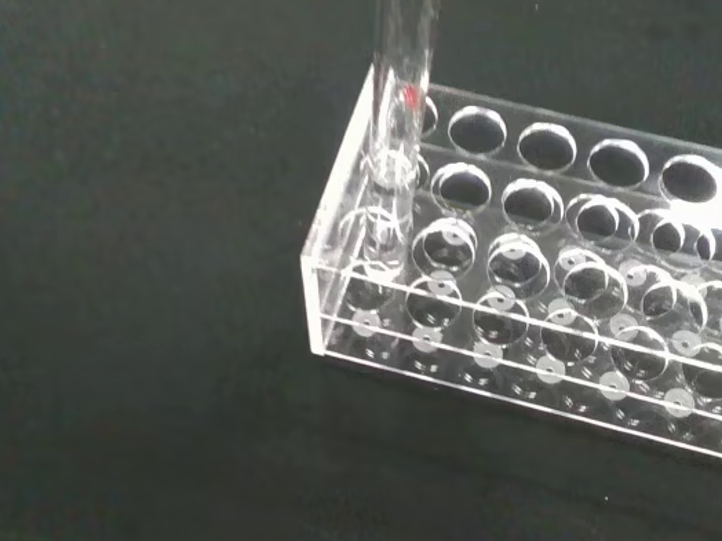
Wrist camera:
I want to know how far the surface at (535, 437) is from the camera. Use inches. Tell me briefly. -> Roughly 12.0 inches from the viewpoint.
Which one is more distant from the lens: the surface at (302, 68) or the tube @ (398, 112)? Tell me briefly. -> The surface at (302, 68) is deeper.
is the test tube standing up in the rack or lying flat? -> It's standing upright in the rack.
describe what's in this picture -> A clear plastic rack with rows of round holes sits on a dark surface, with a clear test tube with a small red mark at its left end.
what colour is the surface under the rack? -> It's a very dark grey, close to black.
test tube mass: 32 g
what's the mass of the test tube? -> The test tube's mass is 32 g.
